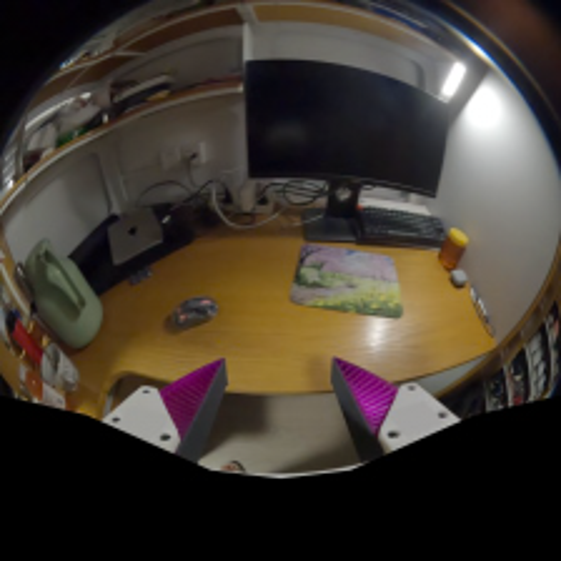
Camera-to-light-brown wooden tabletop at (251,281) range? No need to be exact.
51 centimeters
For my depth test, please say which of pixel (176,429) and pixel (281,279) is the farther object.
Pixel (281,279)
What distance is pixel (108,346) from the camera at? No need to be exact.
37 centimeters
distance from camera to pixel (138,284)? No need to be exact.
50 centimeters
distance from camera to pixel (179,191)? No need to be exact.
77 centimeters
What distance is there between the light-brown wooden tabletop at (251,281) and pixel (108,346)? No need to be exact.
39 centimeters
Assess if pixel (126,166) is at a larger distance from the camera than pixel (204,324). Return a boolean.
True
